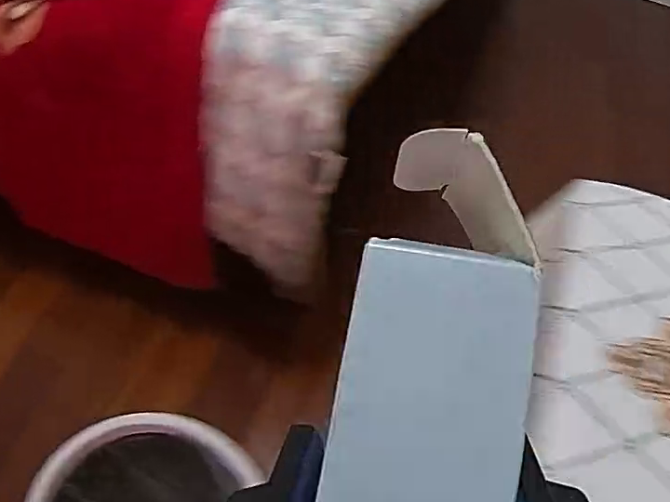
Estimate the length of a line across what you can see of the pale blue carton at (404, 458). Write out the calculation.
Physical span ≈ 3.2 cm
Edges: (325, 445), (519, 477)
Span in the image = √((519 - 325)² + (477 - 445)²) = 197 px
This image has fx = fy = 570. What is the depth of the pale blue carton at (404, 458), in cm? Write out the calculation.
Depth = focal length × physical span / span in the image = 570 × 3.2 / 197 = 9.3 cm
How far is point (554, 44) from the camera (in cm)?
172.4
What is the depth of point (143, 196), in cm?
75.6
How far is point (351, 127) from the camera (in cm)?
129.8
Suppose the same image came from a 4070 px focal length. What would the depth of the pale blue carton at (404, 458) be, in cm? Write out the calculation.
Depth = focal length × physical span / span in the image = 4070 × 3.2 / 197 = 66.1 cm
